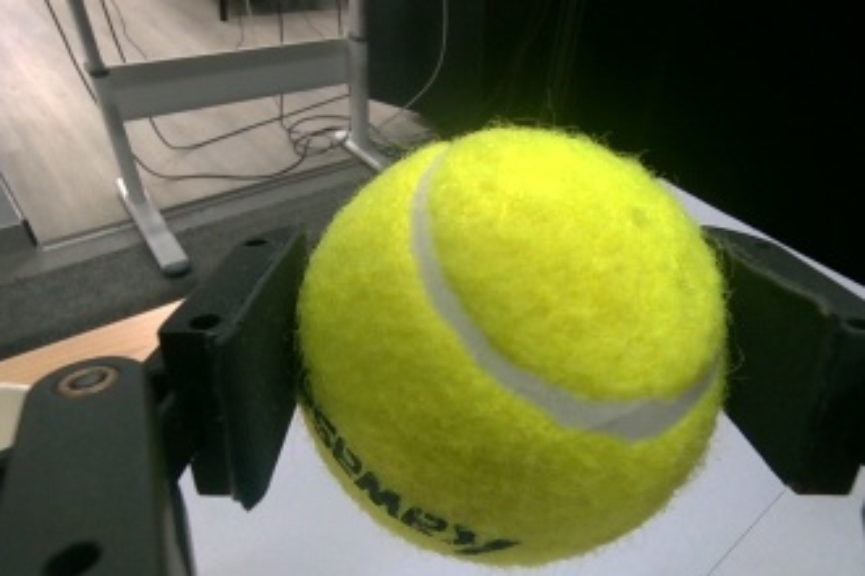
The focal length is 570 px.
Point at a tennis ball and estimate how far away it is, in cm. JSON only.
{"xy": [512, 318], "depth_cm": 7.1}
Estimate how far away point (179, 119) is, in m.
2.198
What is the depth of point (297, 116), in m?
2.323
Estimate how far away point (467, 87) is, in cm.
188.0
